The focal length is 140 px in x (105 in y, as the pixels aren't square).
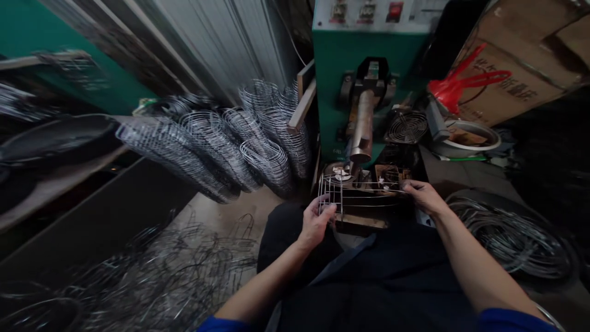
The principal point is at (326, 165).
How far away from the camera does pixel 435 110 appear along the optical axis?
1.259 feet

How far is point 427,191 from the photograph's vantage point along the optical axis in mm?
338

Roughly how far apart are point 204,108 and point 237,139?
93.3cm

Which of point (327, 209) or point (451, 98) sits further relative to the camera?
point (451, 98)

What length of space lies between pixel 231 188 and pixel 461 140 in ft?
4.559

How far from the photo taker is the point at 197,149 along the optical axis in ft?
2.032

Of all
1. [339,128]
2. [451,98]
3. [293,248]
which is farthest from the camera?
[339,128]

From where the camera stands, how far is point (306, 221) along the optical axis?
1.056ft

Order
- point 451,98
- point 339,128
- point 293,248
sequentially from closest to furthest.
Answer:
1. point 293,248
2. point 451,98
3. point 339,128

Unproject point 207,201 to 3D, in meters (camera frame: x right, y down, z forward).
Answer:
(-0.837, 0.333, 1.012)

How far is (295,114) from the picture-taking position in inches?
16.30

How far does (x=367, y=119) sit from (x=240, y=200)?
1.112 m

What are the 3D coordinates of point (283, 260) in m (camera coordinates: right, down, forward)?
(-0.088, 0.248, 0.287)

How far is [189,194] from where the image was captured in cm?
93.1

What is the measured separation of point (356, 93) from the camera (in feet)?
1.401

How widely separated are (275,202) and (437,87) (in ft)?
3.809

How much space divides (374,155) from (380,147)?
0.265 feet

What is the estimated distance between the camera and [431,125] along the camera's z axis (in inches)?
14.63

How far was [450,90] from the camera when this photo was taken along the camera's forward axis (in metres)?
0.481

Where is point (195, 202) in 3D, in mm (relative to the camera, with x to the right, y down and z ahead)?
(-923, 337, 1015)

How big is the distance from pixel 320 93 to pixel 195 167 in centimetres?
74.6

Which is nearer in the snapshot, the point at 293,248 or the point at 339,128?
the point at 293,248
